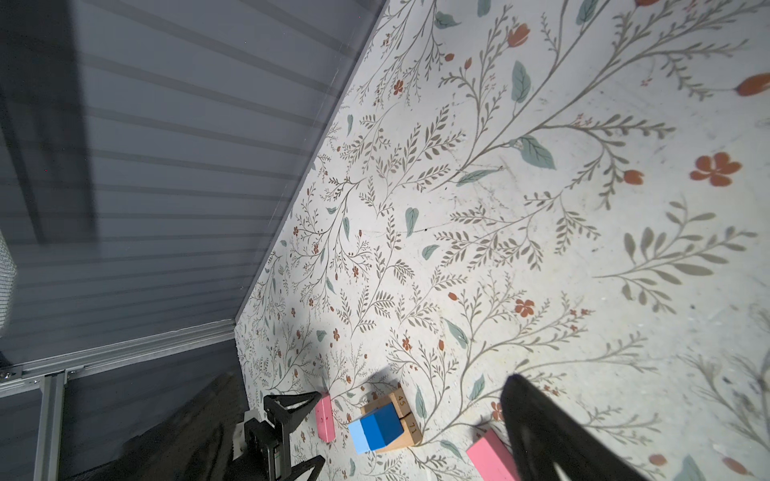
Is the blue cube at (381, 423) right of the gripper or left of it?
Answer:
Right.
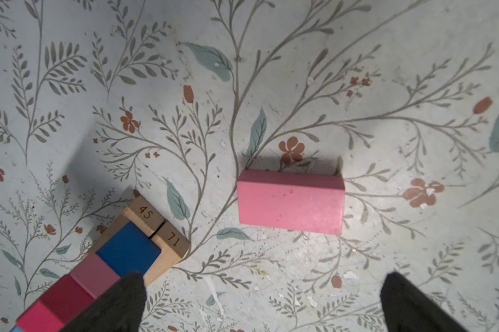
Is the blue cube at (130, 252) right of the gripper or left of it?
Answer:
Left.
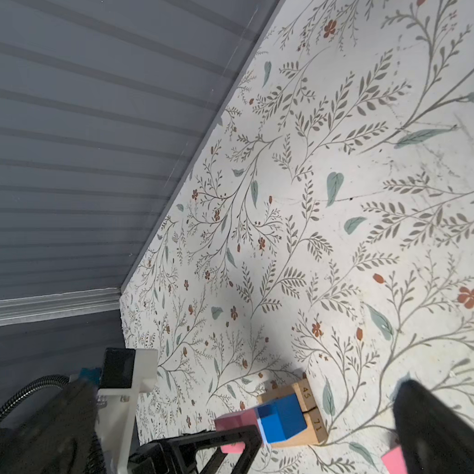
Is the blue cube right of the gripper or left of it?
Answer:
Right.
